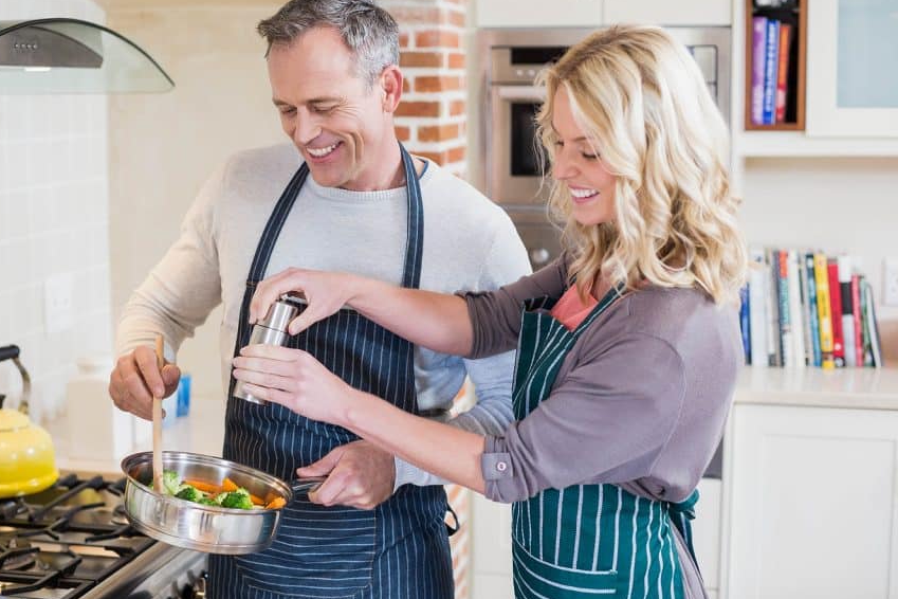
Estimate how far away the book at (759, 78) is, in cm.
348.4
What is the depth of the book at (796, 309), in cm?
358.6
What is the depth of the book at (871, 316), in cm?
356.6
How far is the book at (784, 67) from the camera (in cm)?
348.2
